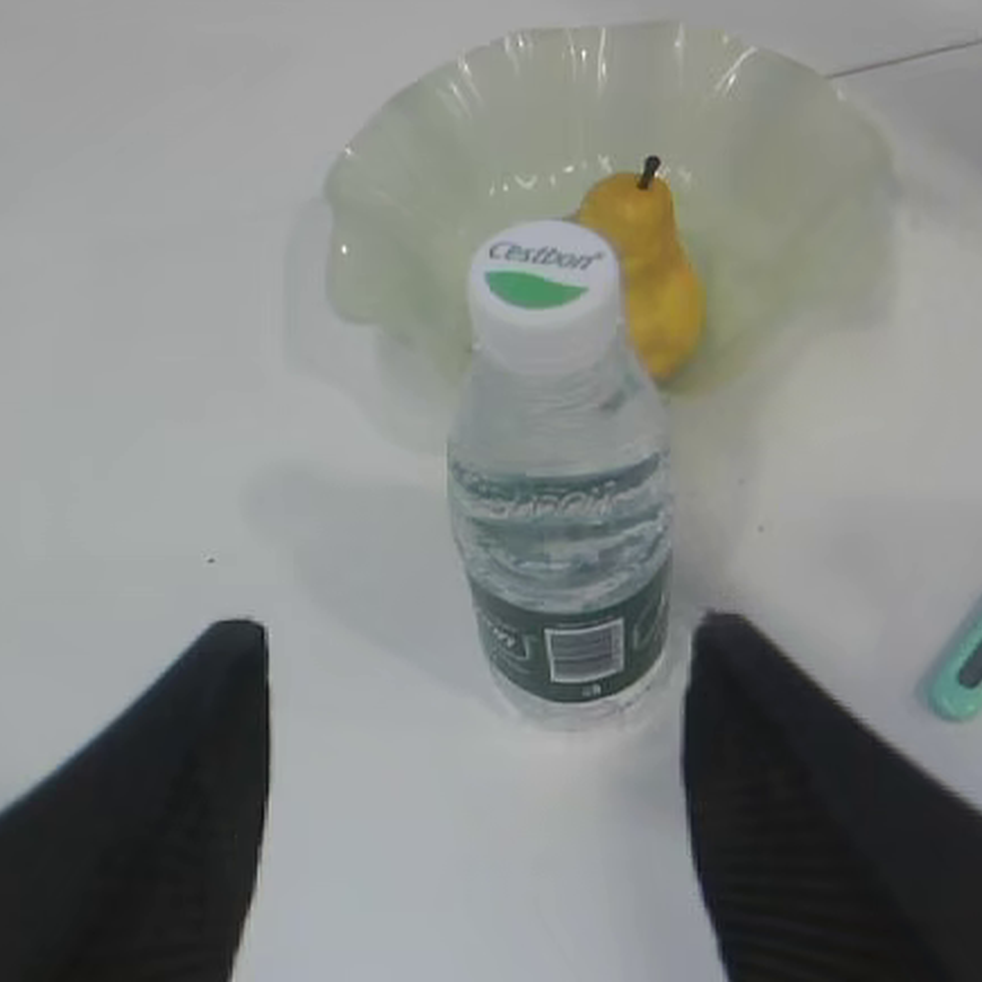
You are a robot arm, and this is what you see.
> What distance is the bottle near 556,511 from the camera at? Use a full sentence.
From the viewpoint of this photo, the bottle near 556,511 is 10.2 inches away.
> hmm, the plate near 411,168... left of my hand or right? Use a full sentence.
With respect to the fingers, the plate near 411,168 is located on the left.
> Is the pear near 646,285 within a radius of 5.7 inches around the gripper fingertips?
no
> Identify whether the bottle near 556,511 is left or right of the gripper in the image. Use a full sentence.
Aligning the TCP with the bottle near 556,511 requires a shift to the right.
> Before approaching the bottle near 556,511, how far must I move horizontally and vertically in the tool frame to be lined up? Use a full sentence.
To center the bottle near 556,511 on the tool axis, the gripper moves 0.8 inches right and 1.7 inches down.
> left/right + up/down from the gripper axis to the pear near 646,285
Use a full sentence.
To line the gripper up with the pear near 646,285 in its own frame, it should move 2.5 inches right and 1.1 inches down.
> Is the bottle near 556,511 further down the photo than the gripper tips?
No.
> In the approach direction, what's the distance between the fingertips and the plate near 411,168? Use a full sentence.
Along the tool axis, the plate near 411,168 sits beyond the tool tip by 14.8 inches.
